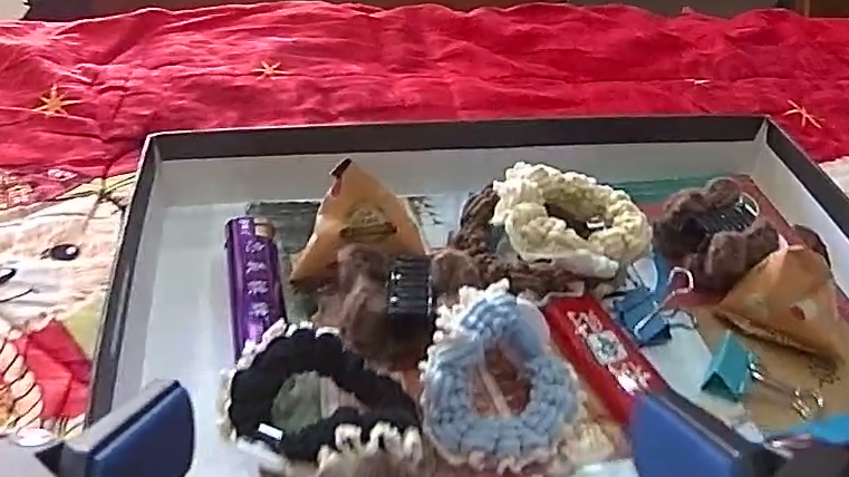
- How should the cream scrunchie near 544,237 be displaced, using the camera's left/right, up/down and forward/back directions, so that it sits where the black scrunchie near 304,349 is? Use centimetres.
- Left 8.6 cm / down 3.6 cm / back 3.8 cm
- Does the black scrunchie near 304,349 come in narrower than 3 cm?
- No
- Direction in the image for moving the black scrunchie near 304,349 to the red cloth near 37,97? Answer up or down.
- Up
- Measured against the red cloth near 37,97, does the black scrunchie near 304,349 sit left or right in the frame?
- Right
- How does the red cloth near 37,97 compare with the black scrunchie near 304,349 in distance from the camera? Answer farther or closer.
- Farther
